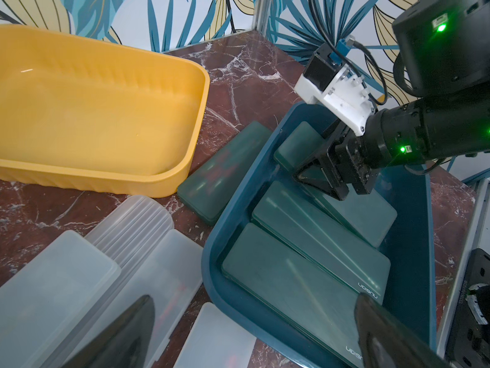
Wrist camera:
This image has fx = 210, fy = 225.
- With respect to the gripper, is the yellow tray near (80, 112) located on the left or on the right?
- Left!
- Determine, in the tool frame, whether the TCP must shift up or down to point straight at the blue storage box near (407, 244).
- Go down.
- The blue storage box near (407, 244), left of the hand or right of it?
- Right, I think.
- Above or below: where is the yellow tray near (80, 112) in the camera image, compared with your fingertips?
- In the camera image, the yellow tray near (80, 112) is above the fingertips.
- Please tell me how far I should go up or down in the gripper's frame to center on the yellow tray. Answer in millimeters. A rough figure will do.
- Offset is 31 mm up.
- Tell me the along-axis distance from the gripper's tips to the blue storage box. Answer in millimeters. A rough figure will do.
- 170 mm forward.
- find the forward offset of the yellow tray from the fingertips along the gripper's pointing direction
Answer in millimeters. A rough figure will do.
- 304 mm from the fingertips.
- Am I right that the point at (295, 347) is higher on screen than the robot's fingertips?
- No.
